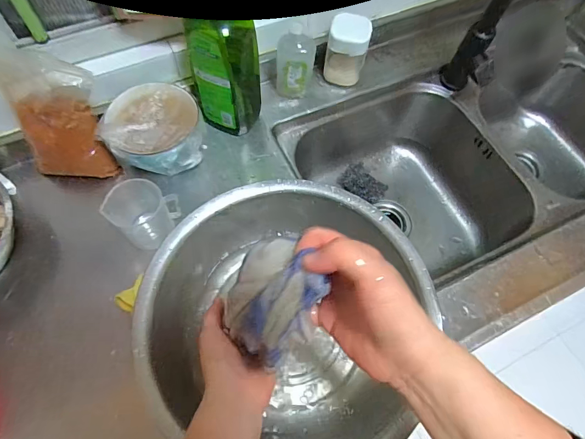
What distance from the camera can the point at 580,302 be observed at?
1267mm

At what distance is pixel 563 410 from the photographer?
119.2 centimetres

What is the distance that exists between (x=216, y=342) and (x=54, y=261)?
34.9cm

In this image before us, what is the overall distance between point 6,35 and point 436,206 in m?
0.79

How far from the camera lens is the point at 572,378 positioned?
120.3 centimetres

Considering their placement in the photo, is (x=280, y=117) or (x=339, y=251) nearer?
(x=339, y=251)

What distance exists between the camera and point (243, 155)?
0.64 meters

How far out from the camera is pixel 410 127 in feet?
2.72

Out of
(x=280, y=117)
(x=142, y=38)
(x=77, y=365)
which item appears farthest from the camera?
(x=280, y=117)

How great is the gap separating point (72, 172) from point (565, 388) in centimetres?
147.6

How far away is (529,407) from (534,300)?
0.37 m

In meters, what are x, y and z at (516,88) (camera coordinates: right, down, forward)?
(0.513, -0.300, 0.875)

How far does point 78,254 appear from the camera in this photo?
570 millimetres

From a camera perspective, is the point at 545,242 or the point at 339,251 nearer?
the point at 339,251

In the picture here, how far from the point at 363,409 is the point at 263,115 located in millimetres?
483

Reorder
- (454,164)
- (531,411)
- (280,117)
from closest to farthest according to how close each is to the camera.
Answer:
(531,411), (280,117), (454,164)

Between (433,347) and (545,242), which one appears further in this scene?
(545,242)

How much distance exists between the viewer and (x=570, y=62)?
79.6 centimetres

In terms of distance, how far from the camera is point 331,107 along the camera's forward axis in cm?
70.2

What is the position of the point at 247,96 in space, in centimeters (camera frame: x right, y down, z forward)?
(-7.1, -19.6, 60.7)

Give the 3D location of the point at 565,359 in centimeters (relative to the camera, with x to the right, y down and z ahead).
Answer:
(87.3, 44.8, 122.1)

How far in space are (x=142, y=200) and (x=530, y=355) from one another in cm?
130.4

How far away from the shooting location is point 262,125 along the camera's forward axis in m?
0.67
